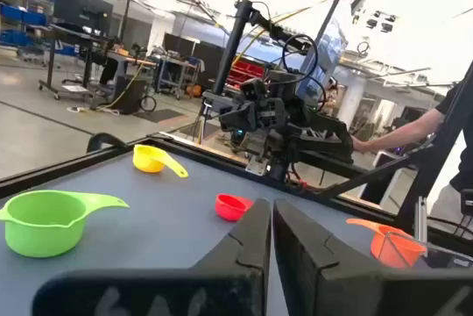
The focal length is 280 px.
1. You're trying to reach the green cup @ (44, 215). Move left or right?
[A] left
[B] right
A
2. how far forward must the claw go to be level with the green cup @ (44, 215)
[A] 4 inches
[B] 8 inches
B
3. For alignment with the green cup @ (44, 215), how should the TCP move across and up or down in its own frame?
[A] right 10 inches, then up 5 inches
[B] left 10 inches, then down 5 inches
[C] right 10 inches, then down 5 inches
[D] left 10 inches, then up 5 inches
B
